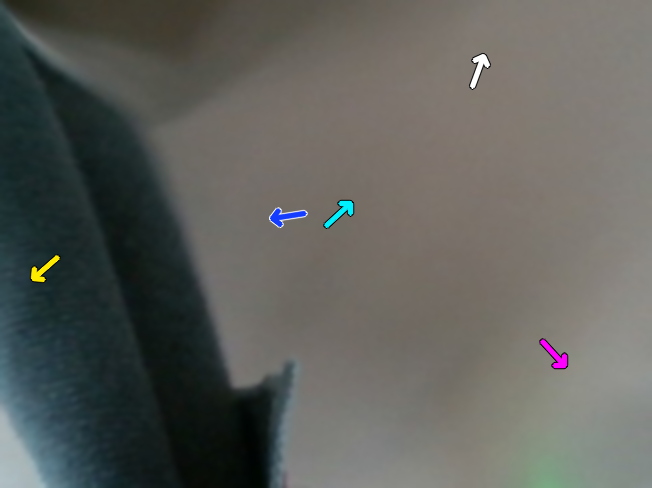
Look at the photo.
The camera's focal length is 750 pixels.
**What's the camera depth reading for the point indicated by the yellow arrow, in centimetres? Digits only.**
16.3

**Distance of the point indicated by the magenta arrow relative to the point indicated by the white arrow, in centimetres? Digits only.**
25.5

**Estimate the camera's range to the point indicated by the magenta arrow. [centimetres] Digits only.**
50.1

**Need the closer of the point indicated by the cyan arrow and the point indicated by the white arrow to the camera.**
point indicated by the white arrow

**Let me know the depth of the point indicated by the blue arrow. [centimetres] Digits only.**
39.8

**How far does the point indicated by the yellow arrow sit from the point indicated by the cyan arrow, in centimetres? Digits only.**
24.2

